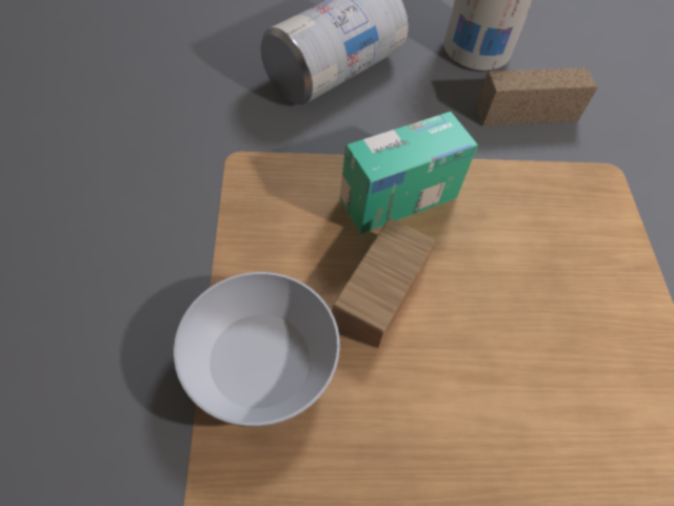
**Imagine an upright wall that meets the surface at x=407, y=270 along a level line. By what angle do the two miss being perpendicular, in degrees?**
0

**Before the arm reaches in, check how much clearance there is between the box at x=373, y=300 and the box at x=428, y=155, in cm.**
0.9

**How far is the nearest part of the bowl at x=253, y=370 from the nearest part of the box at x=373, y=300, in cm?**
0.5

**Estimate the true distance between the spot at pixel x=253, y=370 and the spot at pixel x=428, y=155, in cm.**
18.5

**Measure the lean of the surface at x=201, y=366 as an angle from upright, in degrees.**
47

